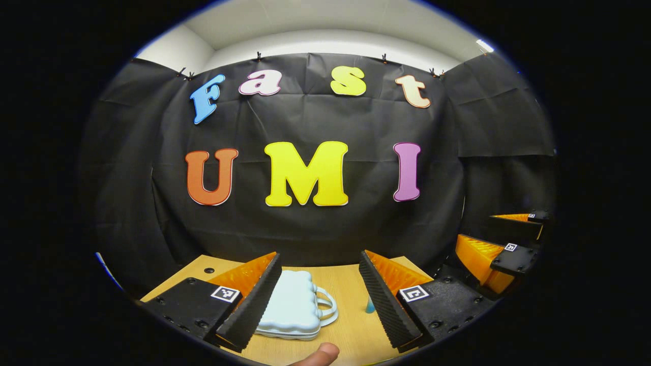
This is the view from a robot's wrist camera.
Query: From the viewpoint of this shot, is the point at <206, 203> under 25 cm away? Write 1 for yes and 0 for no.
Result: 0
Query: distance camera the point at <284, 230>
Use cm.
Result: 62 cm
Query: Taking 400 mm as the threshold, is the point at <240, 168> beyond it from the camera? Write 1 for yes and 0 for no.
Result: 1
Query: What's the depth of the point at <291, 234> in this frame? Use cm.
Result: 62 cm
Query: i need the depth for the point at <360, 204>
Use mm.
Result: 649 mm
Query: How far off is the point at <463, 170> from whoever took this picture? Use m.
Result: 0.67 m
